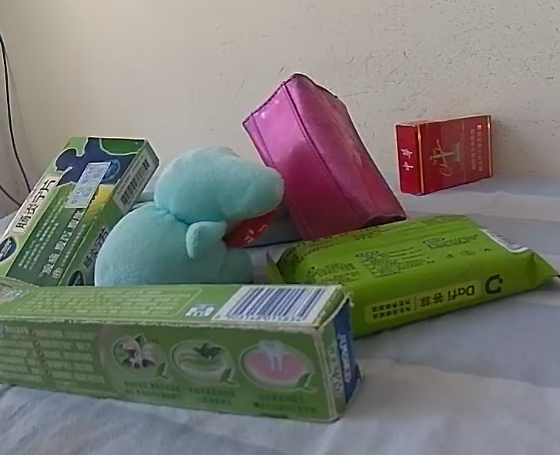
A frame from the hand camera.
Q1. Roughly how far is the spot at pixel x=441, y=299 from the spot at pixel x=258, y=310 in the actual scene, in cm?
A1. Looks like 8.6 centimetres.

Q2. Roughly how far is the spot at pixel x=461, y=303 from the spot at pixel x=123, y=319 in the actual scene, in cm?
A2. Looks like 14.1 centimetres.

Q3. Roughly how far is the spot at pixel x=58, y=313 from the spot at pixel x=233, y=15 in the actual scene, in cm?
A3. Looks like 40.0 centimetres.

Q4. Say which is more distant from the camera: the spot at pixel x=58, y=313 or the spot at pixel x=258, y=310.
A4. The spot at pixel x=58, y=313, I'd say.

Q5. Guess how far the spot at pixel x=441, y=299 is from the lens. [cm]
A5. About 23.5 centimetres.

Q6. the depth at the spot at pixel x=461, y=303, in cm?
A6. 23.7 centimetres.

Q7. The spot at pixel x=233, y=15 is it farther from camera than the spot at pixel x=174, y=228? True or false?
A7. True

